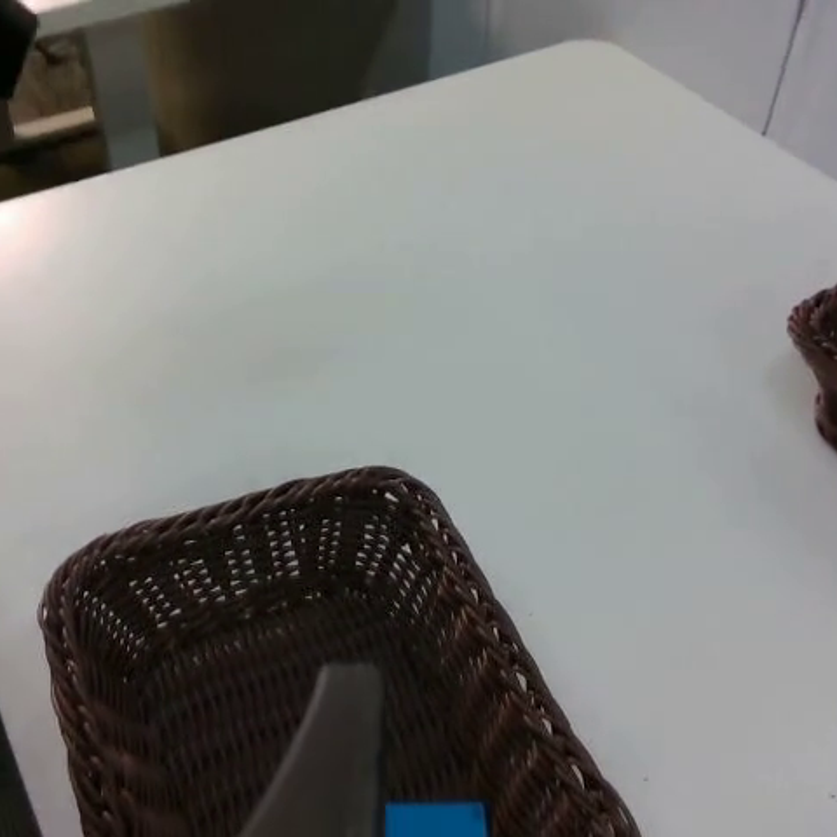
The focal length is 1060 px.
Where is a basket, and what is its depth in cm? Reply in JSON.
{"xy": [192, 626], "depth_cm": 52.2}
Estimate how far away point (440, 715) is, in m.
0.49
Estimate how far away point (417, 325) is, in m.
0.71
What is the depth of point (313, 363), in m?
0.68
